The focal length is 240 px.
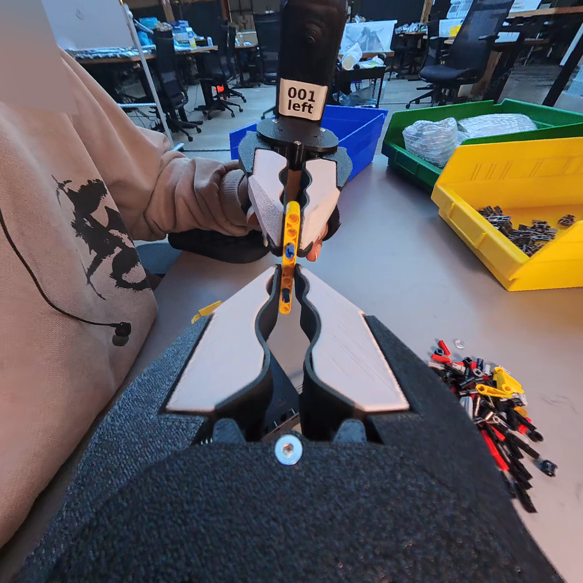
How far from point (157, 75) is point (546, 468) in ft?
13.16

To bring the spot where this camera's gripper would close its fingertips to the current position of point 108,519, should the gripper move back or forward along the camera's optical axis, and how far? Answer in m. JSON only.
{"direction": "back", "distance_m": 0.111}

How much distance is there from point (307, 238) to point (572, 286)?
1.165ft

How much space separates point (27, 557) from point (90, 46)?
3.46 m

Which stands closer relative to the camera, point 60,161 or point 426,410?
point 426,410

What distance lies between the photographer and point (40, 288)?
0.18 meters

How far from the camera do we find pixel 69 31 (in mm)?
2086

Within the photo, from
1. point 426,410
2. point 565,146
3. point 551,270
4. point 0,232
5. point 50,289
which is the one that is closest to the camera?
point 426,410

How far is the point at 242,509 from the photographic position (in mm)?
43

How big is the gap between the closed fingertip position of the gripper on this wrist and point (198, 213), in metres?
0.24

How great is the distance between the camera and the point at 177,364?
0.247 ft

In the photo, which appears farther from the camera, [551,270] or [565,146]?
[565,146]

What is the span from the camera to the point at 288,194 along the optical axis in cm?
22.9

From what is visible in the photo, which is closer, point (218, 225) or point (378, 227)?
point (218, 225)

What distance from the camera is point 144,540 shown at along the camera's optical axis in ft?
0.13

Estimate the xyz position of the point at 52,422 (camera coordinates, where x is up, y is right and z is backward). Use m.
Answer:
(-0.092, -0.168, -0.171)

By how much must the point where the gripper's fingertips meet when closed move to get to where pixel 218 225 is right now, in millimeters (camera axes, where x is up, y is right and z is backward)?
(80, -104, -195)

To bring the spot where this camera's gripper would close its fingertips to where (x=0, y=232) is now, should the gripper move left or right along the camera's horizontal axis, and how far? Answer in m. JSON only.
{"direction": "left", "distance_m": 0.192}

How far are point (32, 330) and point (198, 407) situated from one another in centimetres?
18.8

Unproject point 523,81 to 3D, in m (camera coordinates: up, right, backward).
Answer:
(3.542, 3.922, -4.132)

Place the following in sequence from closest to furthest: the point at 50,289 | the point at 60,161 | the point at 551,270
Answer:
the point at 50,289, the point at 60,161, the point at 551,270

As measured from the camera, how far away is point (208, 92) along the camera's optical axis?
385.2cm

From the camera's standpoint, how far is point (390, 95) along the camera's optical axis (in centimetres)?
446.7

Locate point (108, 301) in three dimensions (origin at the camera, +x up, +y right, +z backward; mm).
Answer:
(-9, -172, -230)

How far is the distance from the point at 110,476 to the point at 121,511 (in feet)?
0.04

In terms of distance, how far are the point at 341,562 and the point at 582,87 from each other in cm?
666.8

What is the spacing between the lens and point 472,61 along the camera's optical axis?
2579 millimetres
